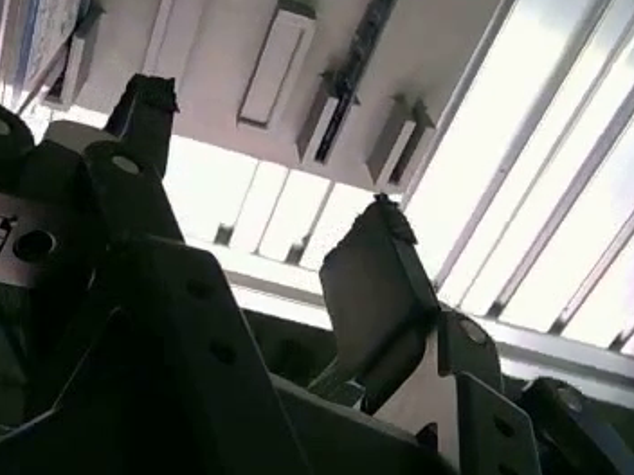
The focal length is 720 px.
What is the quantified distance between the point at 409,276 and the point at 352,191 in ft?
0.778

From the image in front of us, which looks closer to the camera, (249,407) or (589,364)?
(249,407)

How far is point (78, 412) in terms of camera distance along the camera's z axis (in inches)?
2.86

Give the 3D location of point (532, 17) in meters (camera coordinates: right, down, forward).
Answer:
(0.094, -0.098, 0.327)

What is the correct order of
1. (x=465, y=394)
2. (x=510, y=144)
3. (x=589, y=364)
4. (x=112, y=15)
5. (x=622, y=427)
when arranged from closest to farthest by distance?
(x=465, y=394) → (x=112, y=15) → (x=510, y=144) → (x=589, y=364) → (x=622, y=427)

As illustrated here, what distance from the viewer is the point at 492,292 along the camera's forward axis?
0.410 metres

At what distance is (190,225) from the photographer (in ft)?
1.216

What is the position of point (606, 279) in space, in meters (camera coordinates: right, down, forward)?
(0.155, 0.023, 0.412)

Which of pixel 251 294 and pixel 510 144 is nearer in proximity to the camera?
pixel 510 144

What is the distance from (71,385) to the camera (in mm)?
90

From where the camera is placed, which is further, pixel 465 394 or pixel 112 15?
pixel 112 15

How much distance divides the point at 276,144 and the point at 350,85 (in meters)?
0.052

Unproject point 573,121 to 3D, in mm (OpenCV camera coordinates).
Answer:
(121, -56, 357)

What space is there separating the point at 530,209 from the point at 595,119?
2.12 inches

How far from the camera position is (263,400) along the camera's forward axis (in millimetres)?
76

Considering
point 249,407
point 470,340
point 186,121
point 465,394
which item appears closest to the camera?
point 249,407

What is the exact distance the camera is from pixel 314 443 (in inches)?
3.36

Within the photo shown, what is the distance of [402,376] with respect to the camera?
0.124m

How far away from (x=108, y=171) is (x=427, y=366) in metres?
0.059

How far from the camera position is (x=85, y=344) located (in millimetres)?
92

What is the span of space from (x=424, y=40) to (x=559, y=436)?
0.237 m

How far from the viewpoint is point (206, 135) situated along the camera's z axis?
0.334 metres
